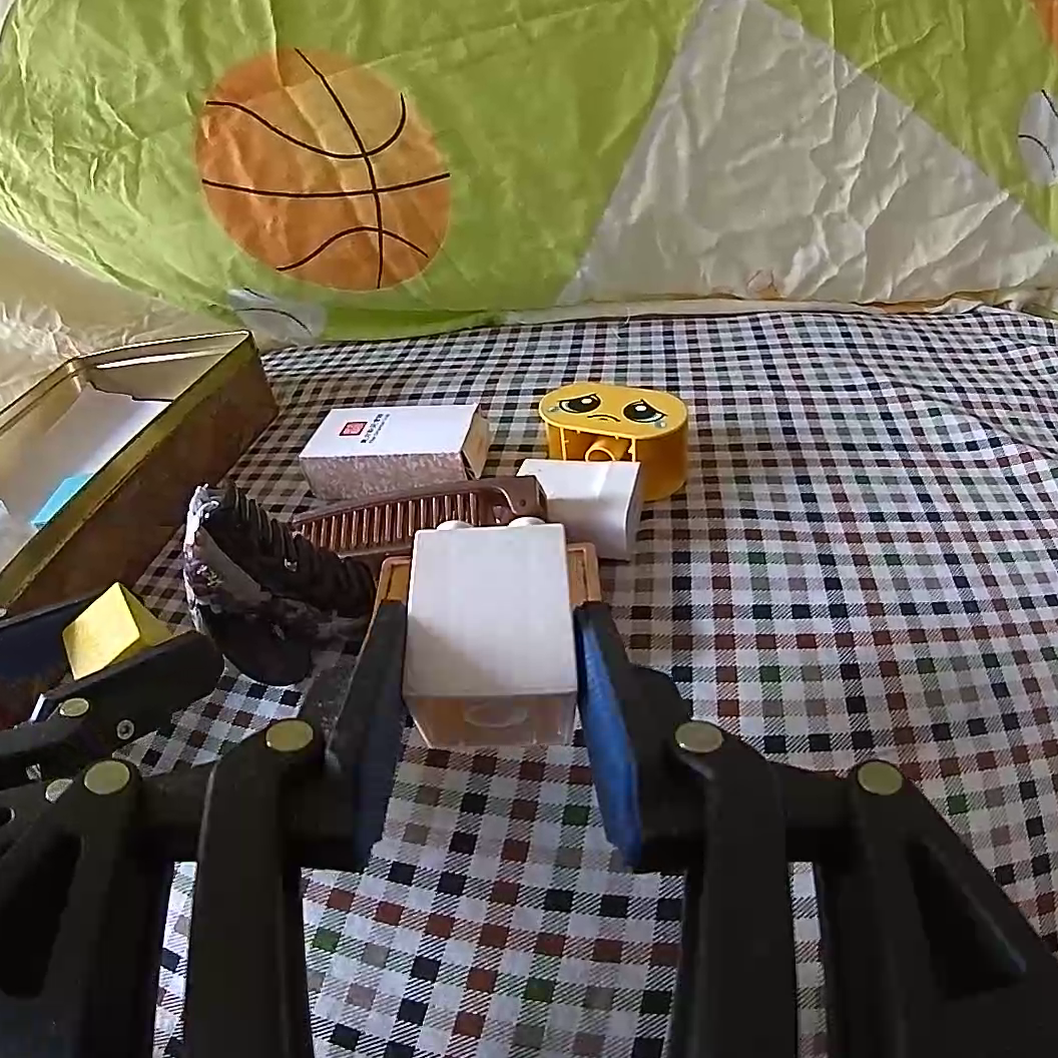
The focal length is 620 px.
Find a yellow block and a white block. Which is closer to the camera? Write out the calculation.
Yellow block: pixel (110, 632), depth ≈ 13.6 cm
White block: pixel (485, 622), depth ≈ 11.3 cm
Comparison: 11.3 < 13.6
Closer: white block
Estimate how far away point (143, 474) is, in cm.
25.5
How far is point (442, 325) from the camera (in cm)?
40.6
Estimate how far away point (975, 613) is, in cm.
16.1
